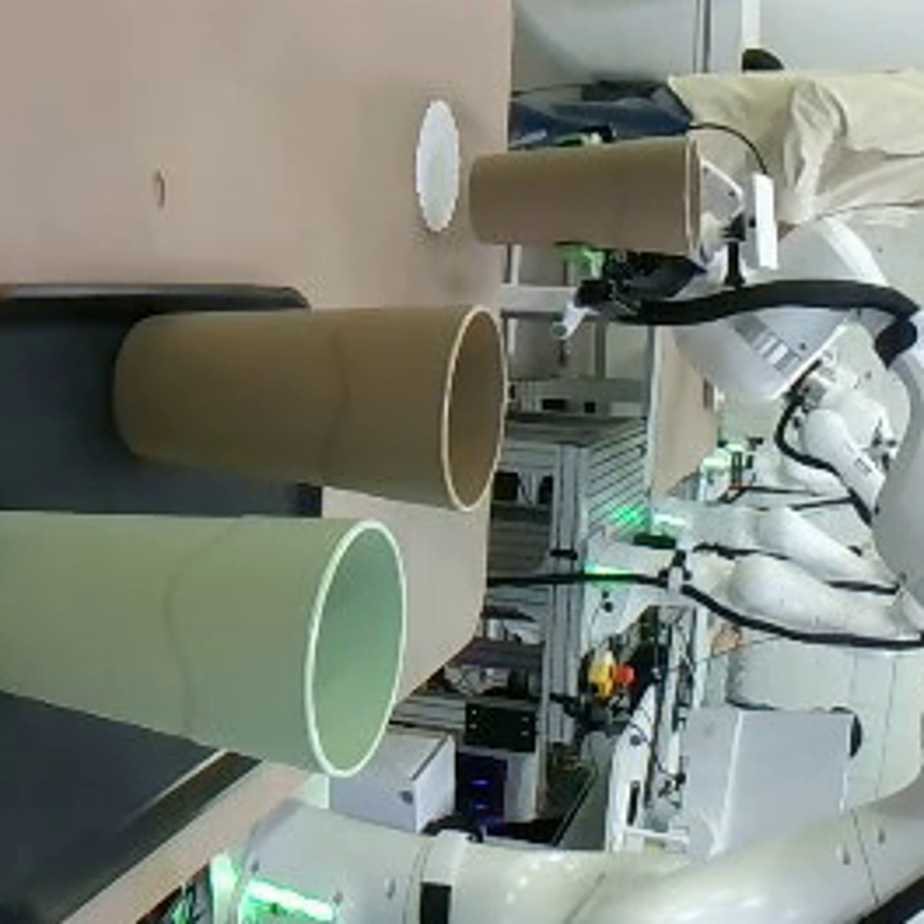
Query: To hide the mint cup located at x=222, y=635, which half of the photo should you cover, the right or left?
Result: Left
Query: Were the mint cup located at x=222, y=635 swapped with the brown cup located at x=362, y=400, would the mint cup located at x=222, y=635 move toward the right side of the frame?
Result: Yes
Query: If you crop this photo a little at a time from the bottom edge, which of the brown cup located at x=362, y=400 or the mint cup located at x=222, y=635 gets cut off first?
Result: The mint cup
